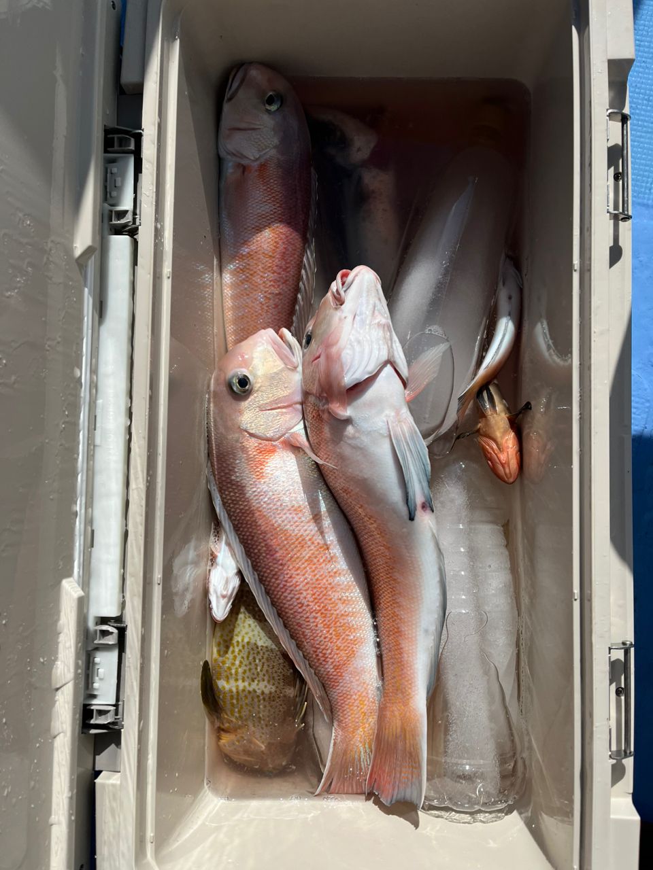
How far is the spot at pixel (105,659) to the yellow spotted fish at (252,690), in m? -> Somewhere around 0.147 m.
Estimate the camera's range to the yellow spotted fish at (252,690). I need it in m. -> About 0.672 m.
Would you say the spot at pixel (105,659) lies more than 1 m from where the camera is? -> Nope
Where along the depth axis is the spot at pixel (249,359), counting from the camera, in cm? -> I'd estimate 65.9 cm.
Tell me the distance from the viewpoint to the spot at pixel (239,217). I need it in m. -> I'd say 0.710 m.
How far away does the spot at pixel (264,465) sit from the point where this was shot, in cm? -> Its depth is about 65.6 cm.
